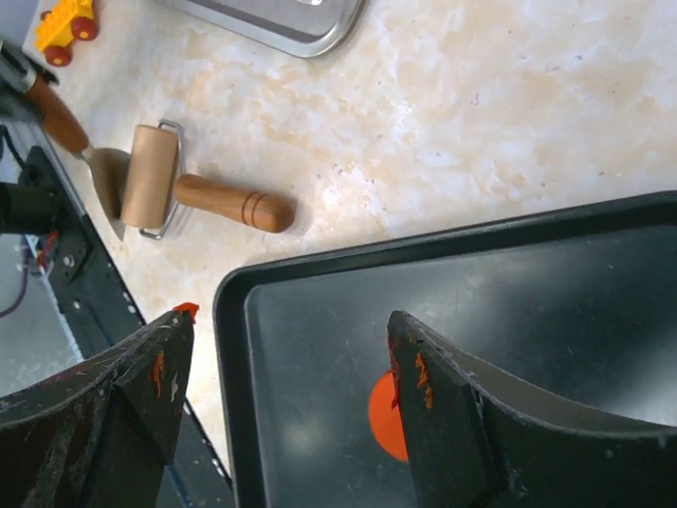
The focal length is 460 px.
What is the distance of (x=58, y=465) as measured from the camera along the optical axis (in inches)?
2.52

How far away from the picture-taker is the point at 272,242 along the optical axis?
0.378 meters

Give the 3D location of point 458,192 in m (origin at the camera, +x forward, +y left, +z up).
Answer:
(0.299, -0.076, 0.039)

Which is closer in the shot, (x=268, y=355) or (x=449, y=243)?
(x=449, y=243)

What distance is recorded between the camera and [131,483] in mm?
94

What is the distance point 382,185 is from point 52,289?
0.468 m

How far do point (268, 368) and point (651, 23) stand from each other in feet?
1.095

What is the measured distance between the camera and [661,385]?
245 mm

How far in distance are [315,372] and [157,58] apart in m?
0.354

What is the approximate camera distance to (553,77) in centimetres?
27.2

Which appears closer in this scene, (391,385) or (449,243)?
(449,243)

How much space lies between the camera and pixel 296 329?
0.364 metres

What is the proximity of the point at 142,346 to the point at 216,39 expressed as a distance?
384 mm

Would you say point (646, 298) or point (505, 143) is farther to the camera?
point (505, 143)

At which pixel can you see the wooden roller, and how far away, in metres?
[200, 196], 0.378 metres

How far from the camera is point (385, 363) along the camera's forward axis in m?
0.325

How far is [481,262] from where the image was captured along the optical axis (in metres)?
0.291

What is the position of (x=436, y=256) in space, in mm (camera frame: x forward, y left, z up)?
(304, -63, -2)

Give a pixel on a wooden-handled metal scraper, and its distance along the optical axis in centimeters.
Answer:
(68, 127), 31.5 centimeters
